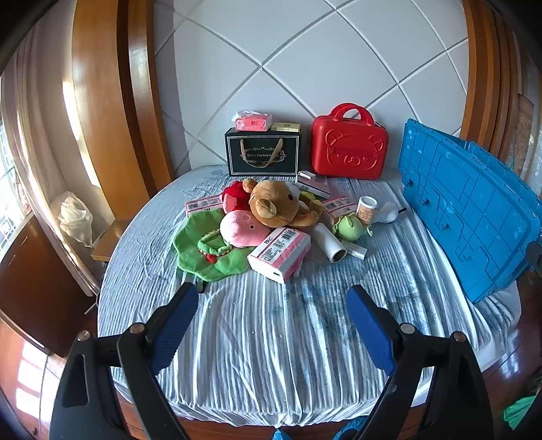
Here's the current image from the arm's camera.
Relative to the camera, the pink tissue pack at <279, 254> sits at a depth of 42.4 cm.
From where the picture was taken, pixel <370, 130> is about 62.9 cm away.
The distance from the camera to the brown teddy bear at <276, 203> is 42.6 cm.
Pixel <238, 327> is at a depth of 35.6 cm.
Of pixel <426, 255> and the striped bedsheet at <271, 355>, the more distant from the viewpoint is pixel <426, 255>.
